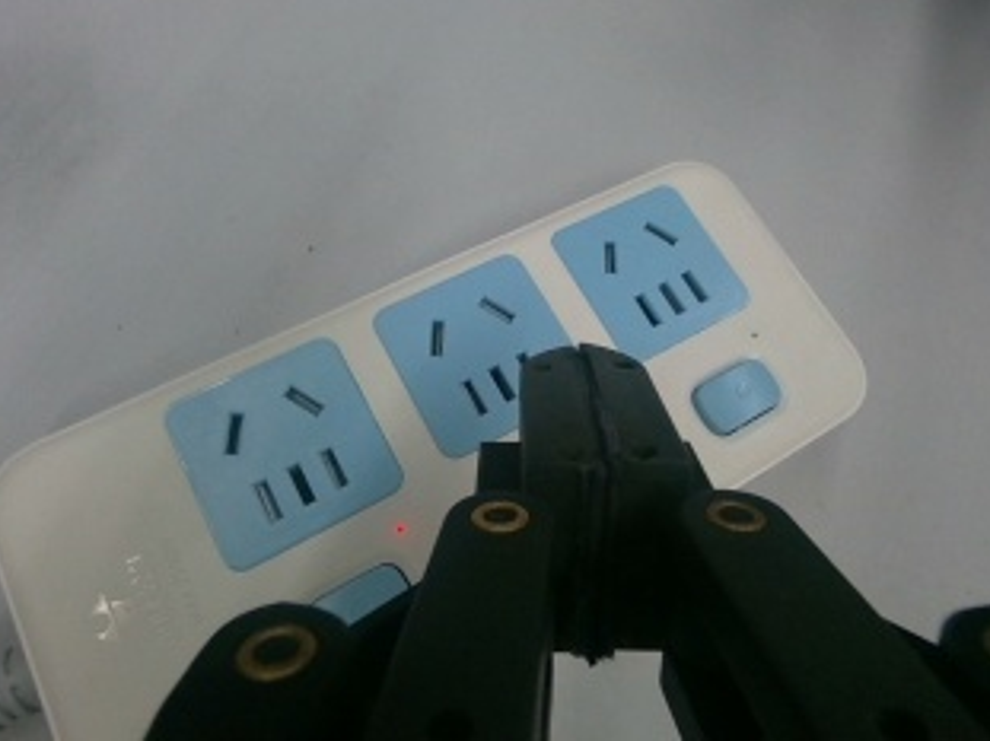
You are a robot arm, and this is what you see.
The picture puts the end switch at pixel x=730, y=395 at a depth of 14 centimetres.
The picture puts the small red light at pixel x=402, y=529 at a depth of 13 centimetres.
